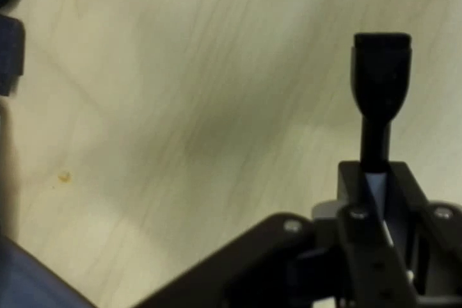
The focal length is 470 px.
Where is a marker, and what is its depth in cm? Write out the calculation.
Location: (381, 83)
Edges: (381, 32), (381, 171)
Size in the image = 171 - 32 = 139 px
Physical size ≈ 4.8 cm
Distance = focal length * physical size / size in the image = 470 * 4.8 / 139 = 16.2 cm
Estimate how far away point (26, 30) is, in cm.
29.8
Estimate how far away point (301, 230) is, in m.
0.118
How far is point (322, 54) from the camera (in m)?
0.275
